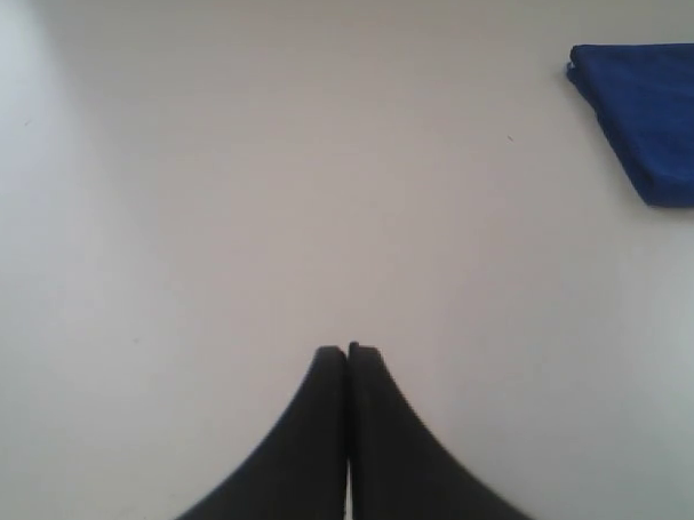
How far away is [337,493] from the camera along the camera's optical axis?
2.85 inches

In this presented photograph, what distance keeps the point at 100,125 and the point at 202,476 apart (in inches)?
11.55

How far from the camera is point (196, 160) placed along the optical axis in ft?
1.25

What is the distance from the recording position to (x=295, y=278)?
0.30 m

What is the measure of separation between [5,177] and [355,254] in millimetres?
240

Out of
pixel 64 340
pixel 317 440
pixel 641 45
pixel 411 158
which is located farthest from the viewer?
pixel 641 45

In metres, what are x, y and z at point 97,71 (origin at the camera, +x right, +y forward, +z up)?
(-0.213, 0.477, 0.161)

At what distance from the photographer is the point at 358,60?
489 mm

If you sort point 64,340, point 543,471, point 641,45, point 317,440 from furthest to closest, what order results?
point 641,45 > point 64,340 > point 543,471 > point 317,440

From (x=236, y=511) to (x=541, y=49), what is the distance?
517mm

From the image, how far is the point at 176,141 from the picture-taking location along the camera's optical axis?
0.40m

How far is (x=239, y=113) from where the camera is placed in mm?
424

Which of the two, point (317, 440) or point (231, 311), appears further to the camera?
point (231, 311)

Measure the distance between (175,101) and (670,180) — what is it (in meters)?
0.35

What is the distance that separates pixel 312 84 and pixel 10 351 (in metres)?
0.30

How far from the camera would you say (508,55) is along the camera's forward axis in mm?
491

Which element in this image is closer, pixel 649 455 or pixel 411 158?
pixel 649 455

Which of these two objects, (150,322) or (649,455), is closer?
(649,455)

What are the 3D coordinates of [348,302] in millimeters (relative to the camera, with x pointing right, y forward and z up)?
(1, 287, -22)

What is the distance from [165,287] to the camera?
11.66 inches

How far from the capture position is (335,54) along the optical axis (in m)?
0.50

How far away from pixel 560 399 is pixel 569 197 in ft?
0.48

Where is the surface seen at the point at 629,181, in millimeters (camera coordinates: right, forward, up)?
(178, 359, 50)
